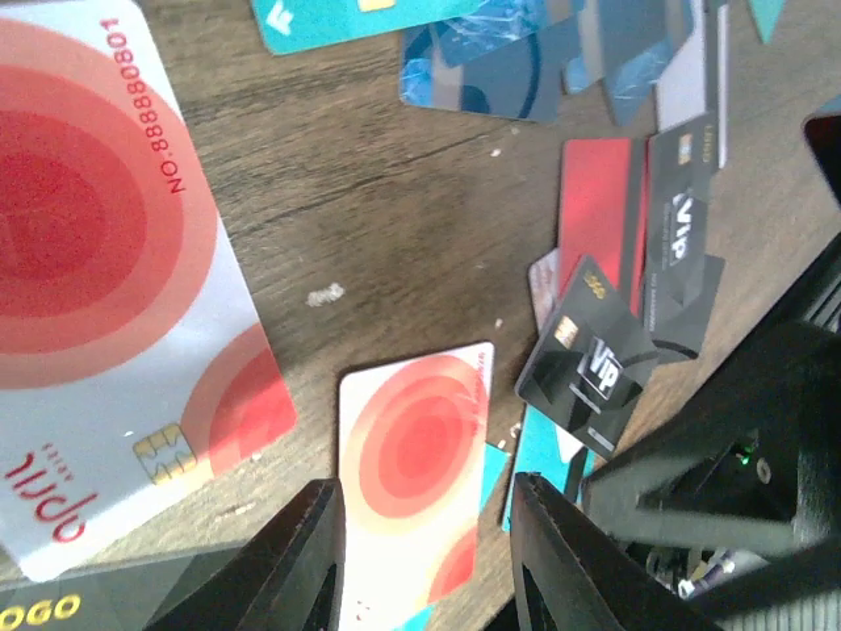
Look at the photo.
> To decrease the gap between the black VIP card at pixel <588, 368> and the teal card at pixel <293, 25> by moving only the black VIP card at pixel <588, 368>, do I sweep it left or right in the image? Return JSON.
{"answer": "left"}
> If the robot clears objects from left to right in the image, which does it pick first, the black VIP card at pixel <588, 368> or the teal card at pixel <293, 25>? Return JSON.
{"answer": "the teal card"}
